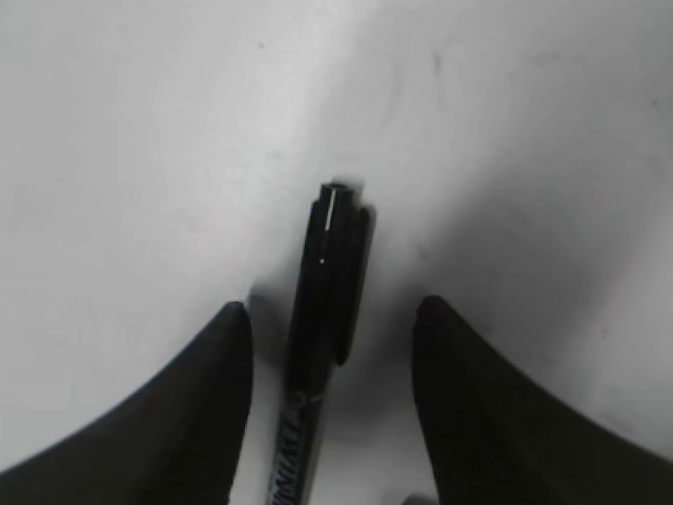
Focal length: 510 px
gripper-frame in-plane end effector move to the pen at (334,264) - right 0.0cm; up 2.5cm
